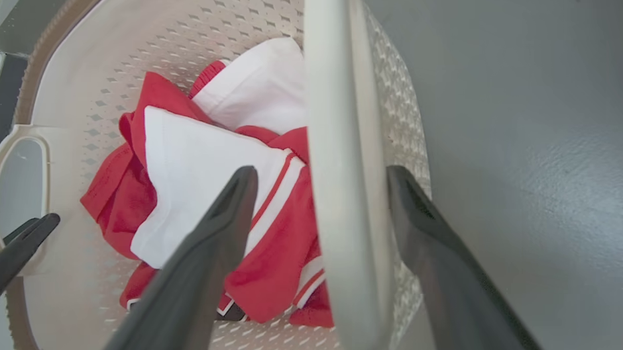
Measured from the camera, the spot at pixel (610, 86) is 15.5 centimetres away.
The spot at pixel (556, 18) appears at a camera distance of 16.8 centimetres.
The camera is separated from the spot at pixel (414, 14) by 21.4 centimetres.
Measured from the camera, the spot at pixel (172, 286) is 6.8 centimetres away.
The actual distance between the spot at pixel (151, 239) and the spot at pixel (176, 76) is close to 12.9 centimetres.
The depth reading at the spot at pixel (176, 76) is 25.5 centimetres.
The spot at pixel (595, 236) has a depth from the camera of 15.9 centimetres.
